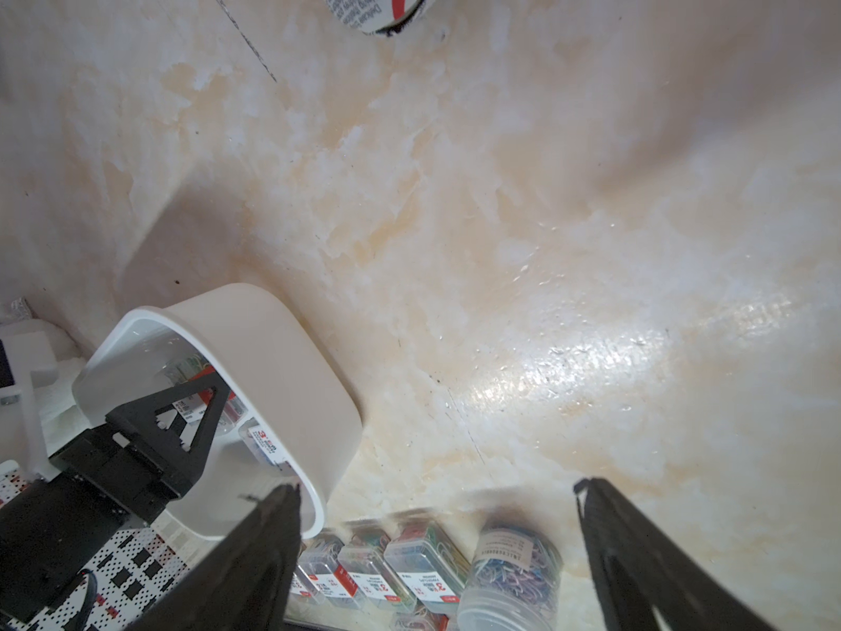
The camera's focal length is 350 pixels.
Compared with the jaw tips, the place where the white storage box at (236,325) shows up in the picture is higher.
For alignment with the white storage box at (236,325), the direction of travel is left.
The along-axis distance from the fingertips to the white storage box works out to 4.6 in.
